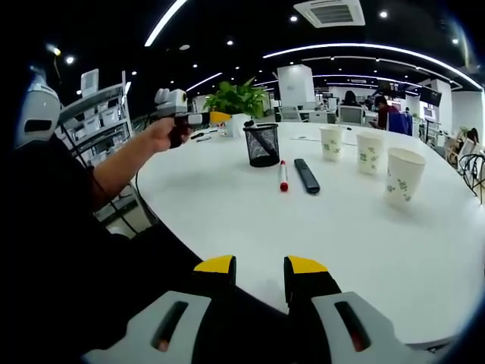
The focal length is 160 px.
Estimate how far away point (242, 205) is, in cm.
25.5
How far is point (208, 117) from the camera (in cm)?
32.9
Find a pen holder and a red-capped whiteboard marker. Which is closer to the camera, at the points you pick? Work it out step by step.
Pen holder: at (261, 138), depth ≈ 36.1 cm
Red-capped whiteboard marker: at (283, 177), depth ≈ 30.3 cm
Comparison: 30.3 < 36.1
Closer: red-capped whiteboard marker
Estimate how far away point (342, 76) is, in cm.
444.6
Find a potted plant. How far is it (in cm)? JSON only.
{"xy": [239, 101], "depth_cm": 75.0}
